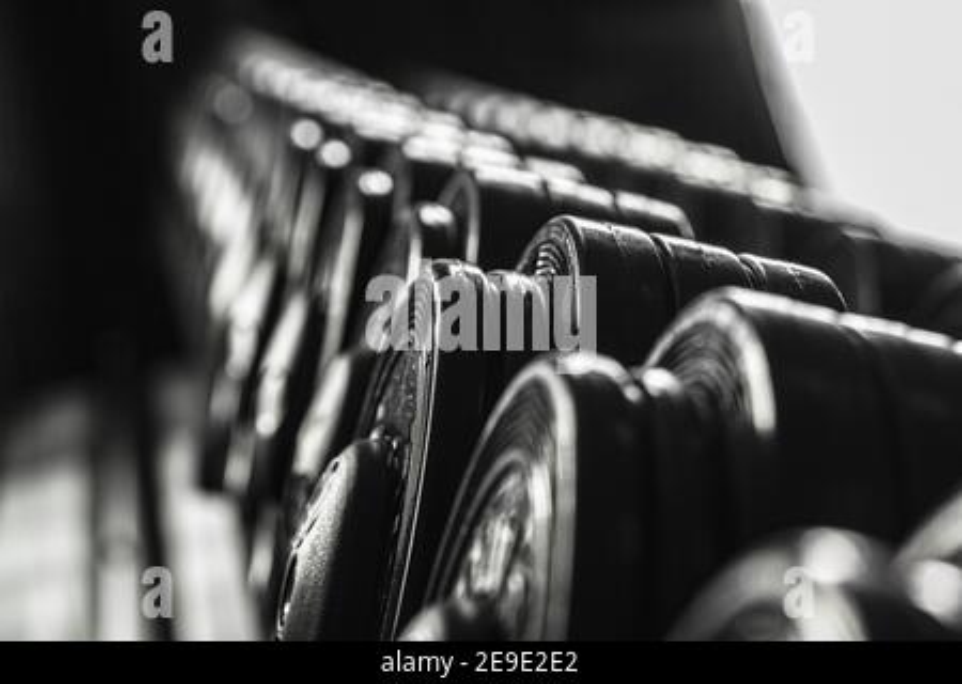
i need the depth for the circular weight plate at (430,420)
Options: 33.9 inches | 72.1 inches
33.9 inches
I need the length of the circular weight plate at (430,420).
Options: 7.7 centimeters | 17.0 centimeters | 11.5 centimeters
17.0 centimeters
